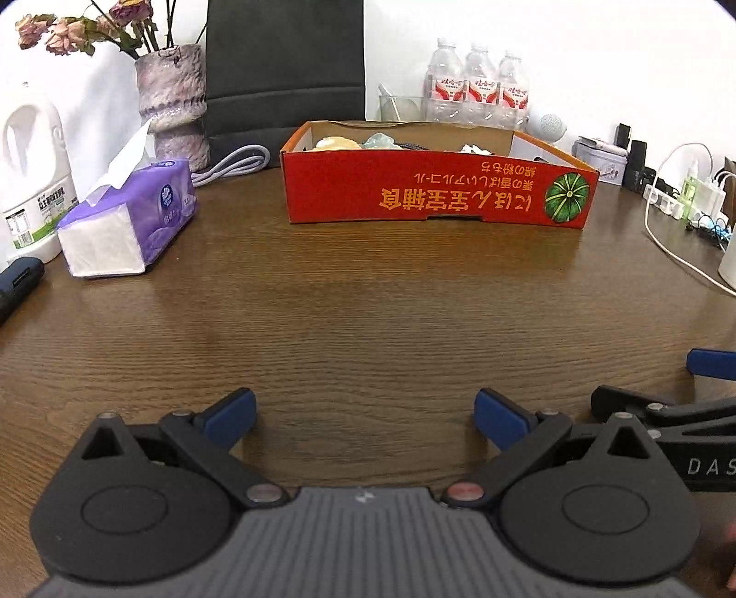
[request] distance from camera to the surface at (355, 205)?
[reply] Roughly 0.305 meters
[request] distance from camera to the surface at (373, 223)?
[reply] Roughly 0.312 meters
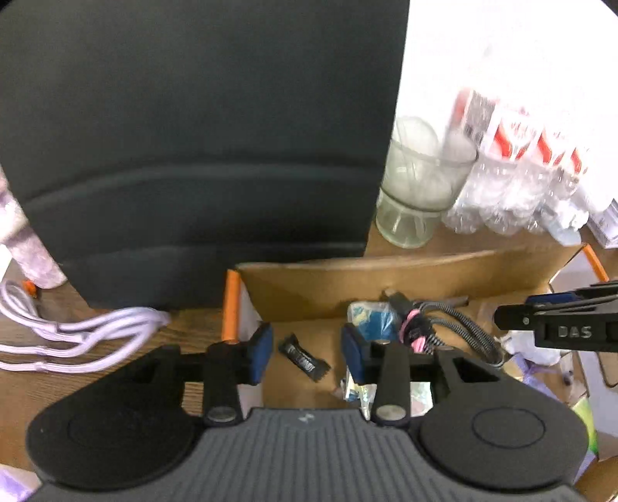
[request] distance from camera to the surface at (401, 309)?
[reply] Roughly 0.185 meters
[request] distance from camera to the surface at (350, 231)?
[reply] Roughly 0.184 meters
